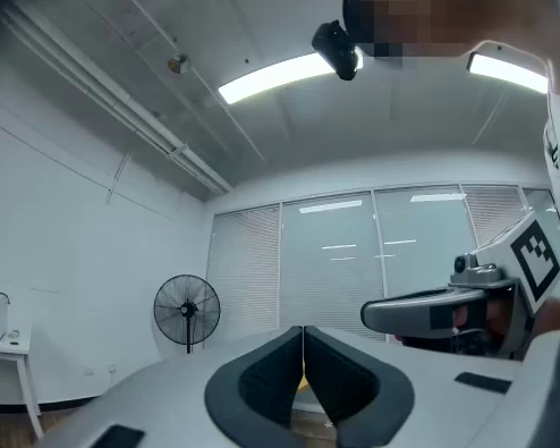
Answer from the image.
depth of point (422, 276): 54 inches
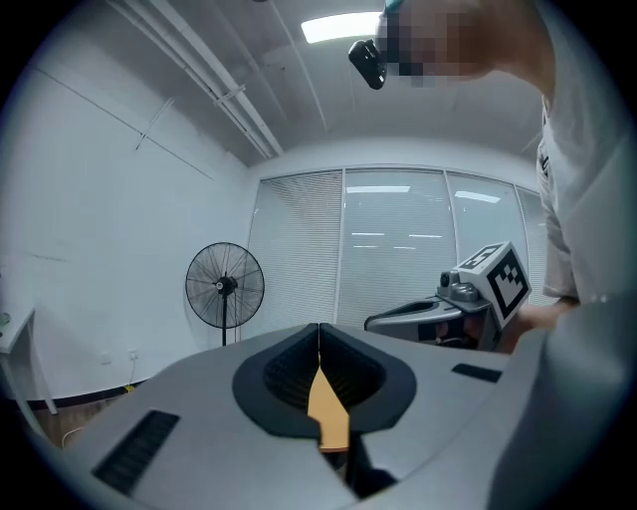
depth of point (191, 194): 49 inches
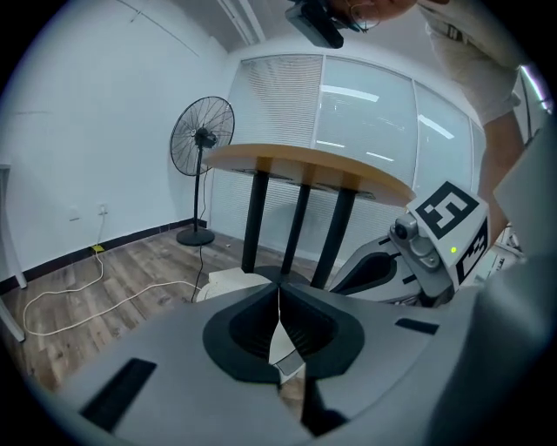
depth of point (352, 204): 20 inches
